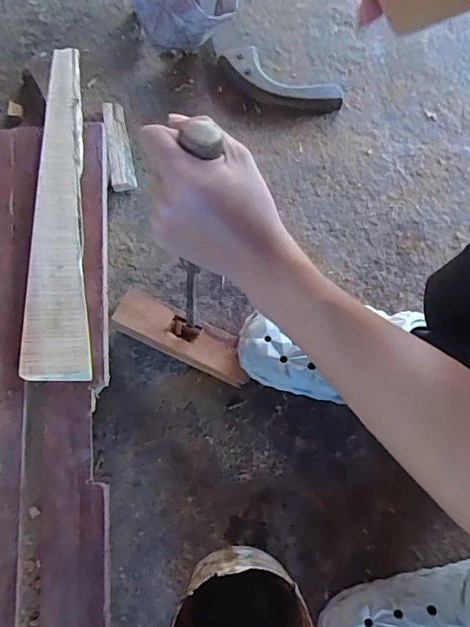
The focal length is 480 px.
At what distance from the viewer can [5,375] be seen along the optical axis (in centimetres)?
44.3

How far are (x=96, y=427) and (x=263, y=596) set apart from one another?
0.25 m

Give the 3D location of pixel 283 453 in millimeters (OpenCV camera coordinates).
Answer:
(53, 153, 523)

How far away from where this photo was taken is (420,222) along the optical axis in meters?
0.60

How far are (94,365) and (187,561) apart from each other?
0.746 feet

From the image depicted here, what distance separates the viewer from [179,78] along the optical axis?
2.144ft

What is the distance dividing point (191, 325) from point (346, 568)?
297mm

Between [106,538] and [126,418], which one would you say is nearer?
[106,538]

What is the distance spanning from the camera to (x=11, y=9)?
2.224 ft

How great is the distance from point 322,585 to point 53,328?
1.213ft

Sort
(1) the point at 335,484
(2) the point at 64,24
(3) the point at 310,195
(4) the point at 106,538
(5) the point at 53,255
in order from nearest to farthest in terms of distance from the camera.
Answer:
1. (4) the point at 106,538
2. (5) the point at 53,255
3. (1) the point at 335,484
4. (3) the point at 310,195
5. (2) the point at 64,24

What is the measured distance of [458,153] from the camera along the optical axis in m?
0.63

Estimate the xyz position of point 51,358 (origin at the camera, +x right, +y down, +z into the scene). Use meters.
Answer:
(-0.165, 0.040, 0.428)

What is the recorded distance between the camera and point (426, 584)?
44.0 cm

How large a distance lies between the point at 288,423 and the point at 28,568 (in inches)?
11.15

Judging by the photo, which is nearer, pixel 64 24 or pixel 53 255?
pixel 53 255

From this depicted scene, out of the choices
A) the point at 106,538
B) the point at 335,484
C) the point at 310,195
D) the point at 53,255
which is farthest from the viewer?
the point at 310,195

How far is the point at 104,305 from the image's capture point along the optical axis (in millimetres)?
468

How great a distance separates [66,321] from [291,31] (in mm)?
536

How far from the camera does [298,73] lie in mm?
664

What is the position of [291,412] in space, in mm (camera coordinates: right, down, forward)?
(63, 110, 534)

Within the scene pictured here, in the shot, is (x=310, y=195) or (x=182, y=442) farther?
(x=310, y=195)

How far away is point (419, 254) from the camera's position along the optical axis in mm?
589
